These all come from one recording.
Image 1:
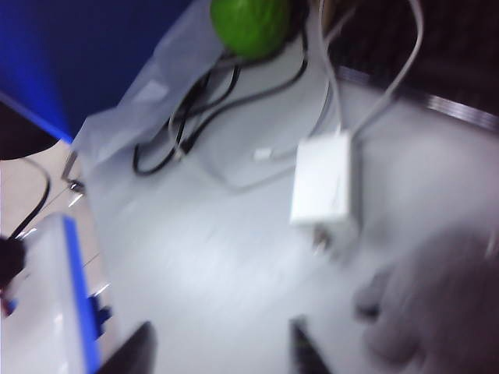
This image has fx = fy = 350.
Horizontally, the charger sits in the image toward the right.
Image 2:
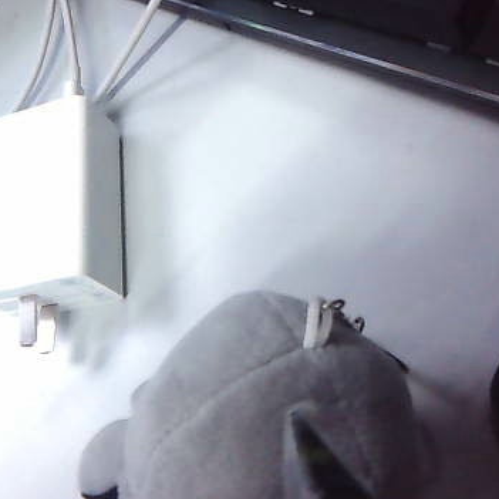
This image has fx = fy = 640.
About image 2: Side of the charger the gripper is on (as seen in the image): right
